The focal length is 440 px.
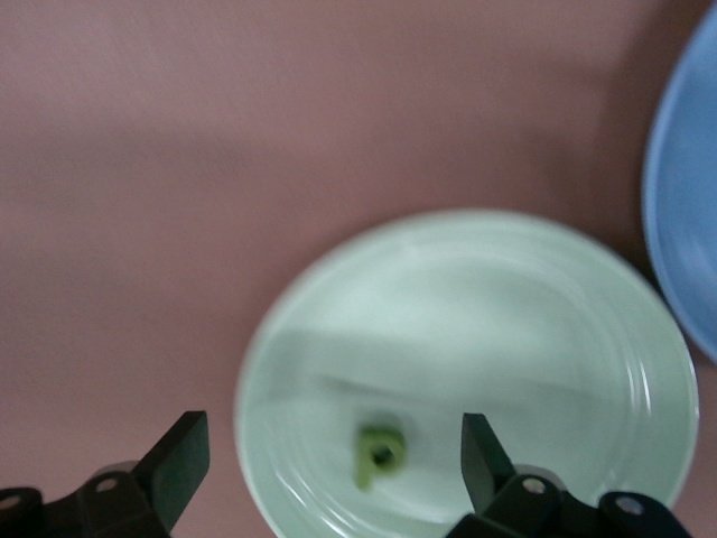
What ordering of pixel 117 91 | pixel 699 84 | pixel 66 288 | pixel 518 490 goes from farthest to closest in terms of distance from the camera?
pixel 66 288 > pixel 117 91 > pixel 699 84 > pixel 518 490

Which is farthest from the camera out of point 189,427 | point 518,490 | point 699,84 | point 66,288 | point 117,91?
point 66,288

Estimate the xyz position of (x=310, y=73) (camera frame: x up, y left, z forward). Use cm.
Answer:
(8.3, 2.1, 18.0)

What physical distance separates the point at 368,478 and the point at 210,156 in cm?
16.7

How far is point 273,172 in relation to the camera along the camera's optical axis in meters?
0.190

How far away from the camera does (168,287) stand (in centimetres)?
20.4

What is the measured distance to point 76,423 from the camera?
22.4 cm

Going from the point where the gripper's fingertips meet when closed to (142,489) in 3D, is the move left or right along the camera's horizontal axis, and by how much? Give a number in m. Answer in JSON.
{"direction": "left", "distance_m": 0.047}

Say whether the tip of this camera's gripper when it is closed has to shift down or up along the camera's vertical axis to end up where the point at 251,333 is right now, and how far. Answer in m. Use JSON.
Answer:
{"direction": "up", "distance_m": 0.034}

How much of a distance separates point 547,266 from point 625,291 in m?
0.032

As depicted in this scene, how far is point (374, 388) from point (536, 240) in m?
0.099

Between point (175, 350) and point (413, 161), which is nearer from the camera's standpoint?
point (413, 161)

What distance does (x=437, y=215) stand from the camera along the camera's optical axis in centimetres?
19.2

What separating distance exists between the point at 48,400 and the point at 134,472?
14.5 cm

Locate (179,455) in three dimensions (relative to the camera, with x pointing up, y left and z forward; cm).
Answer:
(-5.4, 5.4, 12.8)

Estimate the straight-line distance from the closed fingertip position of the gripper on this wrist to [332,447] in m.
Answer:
0.056

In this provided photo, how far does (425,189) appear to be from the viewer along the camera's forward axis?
190 mm

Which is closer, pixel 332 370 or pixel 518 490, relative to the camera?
pixel 518 490

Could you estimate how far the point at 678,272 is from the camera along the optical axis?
0.580 ft

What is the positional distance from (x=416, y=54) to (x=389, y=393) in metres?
0.151

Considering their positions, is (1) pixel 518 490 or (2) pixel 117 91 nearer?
(1) pixel 518 490

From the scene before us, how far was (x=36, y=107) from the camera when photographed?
187 millimetres

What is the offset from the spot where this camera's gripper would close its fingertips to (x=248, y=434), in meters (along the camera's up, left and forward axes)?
(-0.009, 0.040, 0.027)

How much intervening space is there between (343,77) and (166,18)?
0.250ft

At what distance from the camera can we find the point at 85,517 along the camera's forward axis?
9.3cm

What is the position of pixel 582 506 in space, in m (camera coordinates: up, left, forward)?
(-0.056, -0.053, 0.104)

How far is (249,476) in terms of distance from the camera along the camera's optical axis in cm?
19.5
